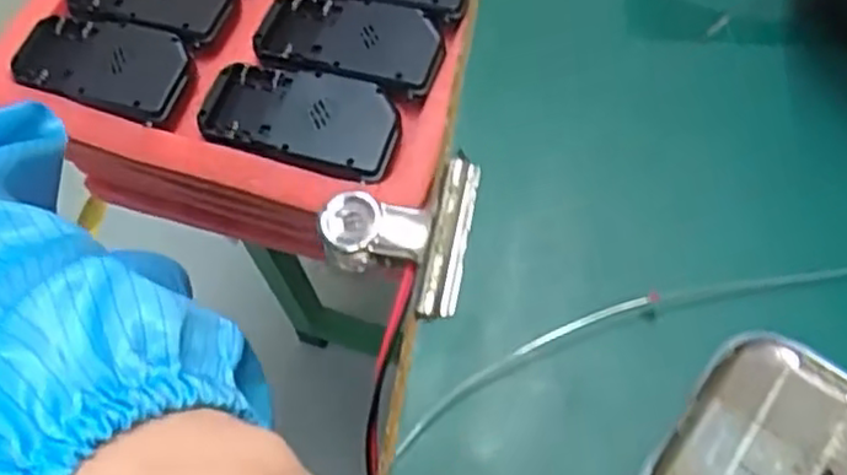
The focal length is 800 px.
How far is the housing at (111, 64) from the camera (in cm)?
49.3
